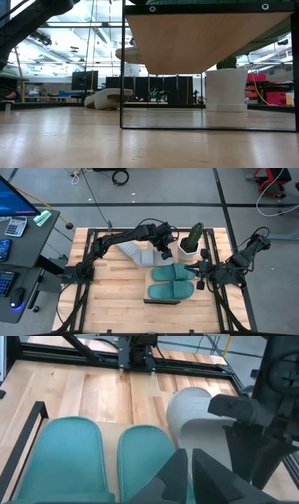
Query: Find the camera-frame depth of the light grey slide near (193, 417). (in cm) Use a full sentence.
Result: In this image, the depth of the light grey slide near (193, 417) is roughly 30.7 cm.
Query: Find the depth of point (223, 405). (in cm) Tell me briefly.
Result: By my estimate, point (223, 405) is 20.5 cm from the camera.
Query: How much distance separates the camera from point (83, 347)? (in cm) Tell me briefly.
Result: The camera is separated from point (83, 347) by 68.1 cm.
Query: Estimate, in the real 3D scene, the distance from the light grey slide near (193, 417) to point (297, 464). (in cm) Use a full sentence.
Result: From the light grey slide near (193, 417) to point (297, 464) it is 20.3 cm.
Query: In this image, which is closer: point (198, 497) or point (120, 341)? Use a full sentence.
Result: Weighing point (198, 497) against point (120, 341) for camera distance, the nearer is point (198, 497).
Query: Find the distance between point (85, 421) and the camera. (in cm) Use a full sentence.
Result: In this image, the depth of point (85, 421) is roughly 30.9 cm.
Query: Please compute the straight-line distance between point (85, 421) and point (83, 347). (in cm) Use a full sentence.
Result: The real-world distance between point (85, 421) and point (83, 347) is approximately 45.1 cm.
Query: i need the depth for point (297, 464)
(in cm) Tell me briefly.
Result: In camera coordinates, point (297, 464) has a depth of 33.5 cm.
